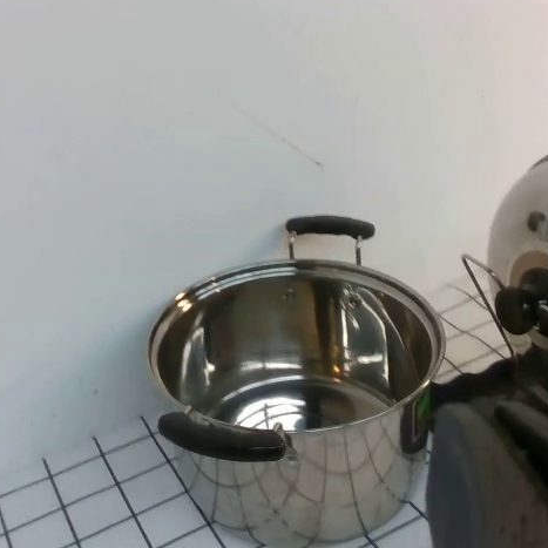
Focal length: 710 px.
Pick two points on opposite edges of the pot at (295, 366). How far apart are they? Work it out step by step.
Real span ≈ 24.9 cm
Opposite edges: (180, 475), (431, 308)
Span in pixels = √((431 − 180)² + (475 − 308)²) = 301 px
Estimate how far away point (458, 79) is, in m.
0.70
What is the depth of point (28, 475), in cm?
65.0
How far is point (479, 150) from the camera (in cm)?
75.8
